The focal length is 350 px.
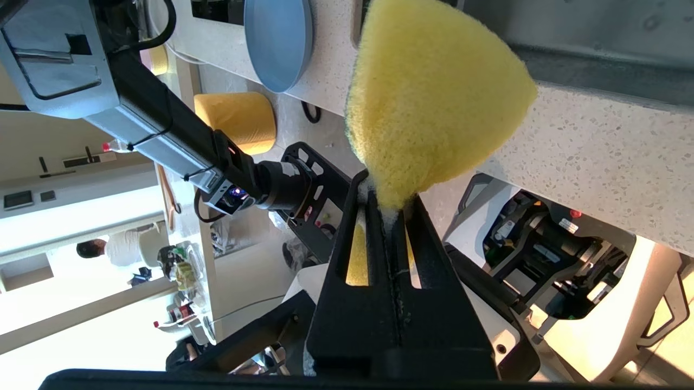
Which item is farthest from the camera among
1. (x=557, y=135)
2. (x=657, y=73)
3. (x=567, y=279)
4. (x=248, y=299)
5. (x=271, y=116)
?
(x=271, y=116)

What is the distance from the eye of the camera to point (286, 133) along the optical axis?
2394mm

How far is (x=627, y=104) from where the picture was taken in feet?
0.854

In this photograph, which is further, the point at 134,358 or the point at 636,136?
the point at 134,358

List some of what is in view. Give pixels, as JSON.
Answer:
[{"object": "sponge", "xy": [434, 98]}]

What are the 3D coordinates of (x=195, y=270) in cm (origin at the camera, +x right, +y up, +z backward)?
(-68.2, -33.7, -155.9)

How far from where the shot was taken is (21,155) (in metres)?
2.750

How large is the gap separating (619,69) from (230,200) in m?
0.506

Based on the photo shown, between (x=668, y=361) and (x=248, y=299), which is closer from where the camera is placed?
(x=668, y=361)

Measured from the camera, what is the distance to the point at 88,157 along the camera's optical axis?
118.07 inches

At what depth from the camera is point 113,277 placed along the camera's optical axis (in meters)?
3.682

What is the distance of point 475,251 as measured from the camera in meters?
1.144

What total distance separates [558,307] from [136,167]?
135.01 inches

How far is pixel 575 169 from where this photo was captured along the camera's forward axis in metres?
0.299

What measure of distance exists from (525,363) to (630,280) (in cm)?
63.4

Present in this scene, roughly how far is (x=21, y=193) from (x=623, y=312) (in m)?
3.790

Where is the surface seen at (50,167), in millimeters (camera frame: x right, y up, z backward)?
(-2459, 232, -2867)

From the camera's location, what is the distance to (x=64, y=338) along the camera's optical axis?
10.263ft
